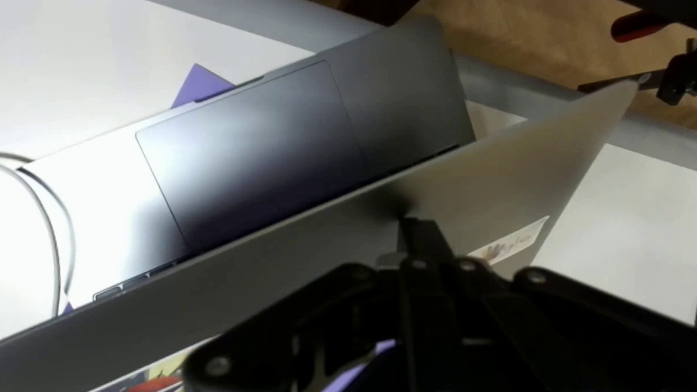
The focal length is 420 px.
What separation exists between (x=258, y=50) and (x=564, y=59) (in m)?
1.106

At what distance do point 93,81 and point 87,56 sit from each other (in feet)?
0.052

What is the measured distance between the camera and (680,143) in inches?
14.15

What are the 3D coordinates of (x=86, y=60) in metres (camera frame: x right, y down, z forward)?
(-0.170, -0.088, 0.272)

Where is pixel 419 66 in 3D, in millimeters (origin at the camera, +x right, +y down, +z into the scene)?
(51, -93, 305)

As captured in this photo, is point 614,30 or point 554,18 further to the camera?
point 554,18

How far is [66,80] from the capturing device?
0.272m

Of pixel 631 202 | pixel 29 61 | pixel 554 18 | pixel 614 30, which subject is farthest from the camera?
pixel 554 18

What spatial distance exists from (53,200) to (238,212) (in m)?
0.119

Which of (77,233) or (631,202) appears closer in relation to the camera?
(77,233)

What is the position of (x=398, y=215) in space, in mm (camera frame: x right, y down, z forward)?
(20, 8, 169)

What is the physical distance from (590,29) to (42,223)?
1306 mm

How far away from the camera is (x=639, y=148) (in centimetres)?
35.3

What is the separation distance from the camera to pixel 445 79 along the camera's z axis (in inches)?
12.17

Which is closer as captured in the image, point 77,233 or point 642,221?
point 77,233

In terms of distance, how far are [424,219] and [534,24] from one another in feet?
3.756

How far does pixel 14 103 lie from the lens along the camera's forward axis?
0.880ft

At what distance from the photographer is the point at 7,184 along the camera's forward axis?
0.888ft

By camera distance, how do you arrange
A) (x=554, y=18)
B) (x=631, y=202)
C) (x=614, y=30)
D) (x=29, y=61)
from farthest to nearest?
(x=554, y=18), (x=614, y=30), (x=631, y=202), (x=29, y=61)

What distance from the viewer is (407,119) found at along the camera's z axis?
1.009 ft

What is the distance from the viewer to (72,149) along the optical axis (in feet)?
0.895

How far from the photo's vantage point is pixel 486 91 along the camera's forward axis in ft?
1.055

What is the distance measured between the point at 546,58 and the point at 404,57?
1.005m
